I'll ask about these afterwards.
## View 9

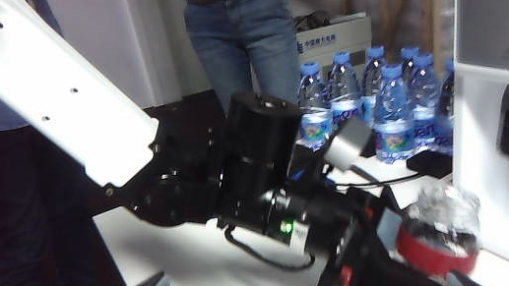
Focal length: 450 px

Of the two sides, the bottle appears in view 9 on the right.
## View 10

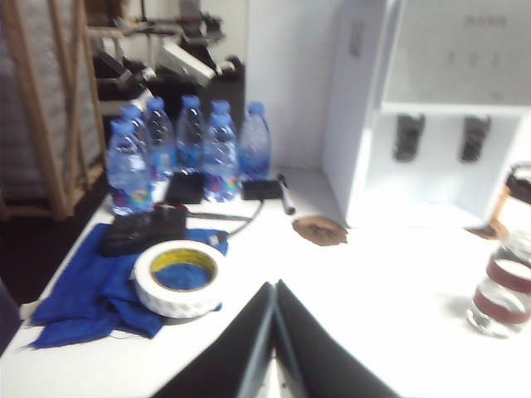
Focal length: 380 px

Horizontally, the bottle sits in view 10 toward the left.
